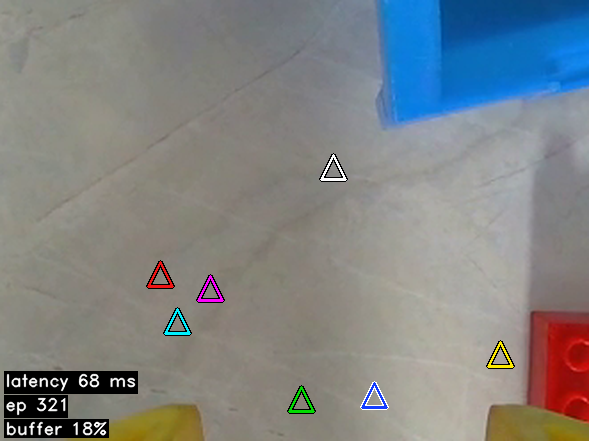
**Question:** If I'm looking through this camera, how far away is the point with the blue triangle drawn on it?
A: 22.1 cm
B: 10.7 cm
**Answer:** A

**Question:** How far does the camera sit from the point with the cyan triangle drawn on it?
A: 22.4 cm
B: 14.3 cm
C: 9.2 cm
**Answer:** A

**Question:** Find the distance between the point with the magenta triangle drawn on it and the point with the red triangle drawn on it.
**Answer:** 1.6 cm.

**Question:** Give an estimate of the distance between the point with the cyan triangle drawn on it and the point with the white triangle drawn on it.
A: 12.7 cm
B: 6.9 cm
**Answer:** B

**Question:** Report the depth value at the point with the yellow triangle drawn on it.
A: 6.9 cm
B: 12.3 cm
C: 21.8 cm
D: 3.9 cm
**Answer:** C

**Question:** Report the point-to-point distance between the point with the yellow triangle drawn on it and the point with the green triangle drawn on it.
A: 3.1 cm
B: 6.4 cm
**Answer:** B

